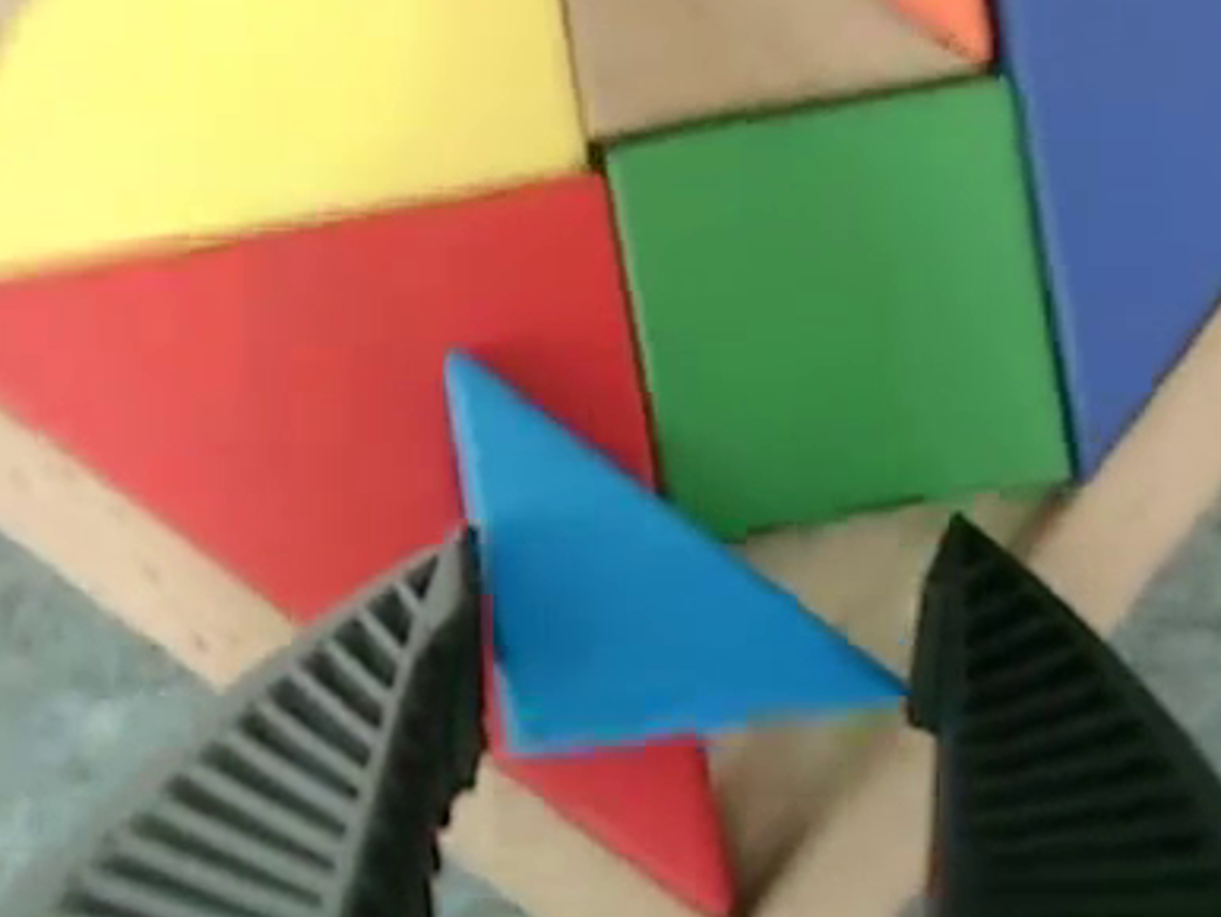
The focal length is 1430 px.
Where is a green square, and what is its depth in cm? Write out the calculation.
Location: (836, 298)
Opposite edges: (636, 343), (1042, 277)
Span in the image = sqrt((1042 - 636)^2 + (343 - 277)^2) = 411 px
Physical span: about 3.4 cm
Depth = focal length * physical span / span in the image = 1430 * 3.4 / 411 = 11.8 cm
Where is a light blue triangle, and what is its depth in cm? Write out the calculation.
Location: (618, 618)
Opposite edges: (511, 752), (684, 517)
Span in the image = sqrt((684 - 511)^2 + (752 - 517)^2) = 292 px
Physical span: about 2.4 cm
Depth = focal length * physical span / span in the image = 1430 * 2.4 / 292 = 11.8 cm
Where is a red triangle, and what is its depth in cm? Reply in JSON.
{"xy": [270, 396], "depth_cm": 12.4}
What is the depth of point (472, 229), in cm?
12.2
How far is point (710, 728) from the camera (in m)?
0.117
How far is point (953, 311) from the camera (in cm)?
12.1
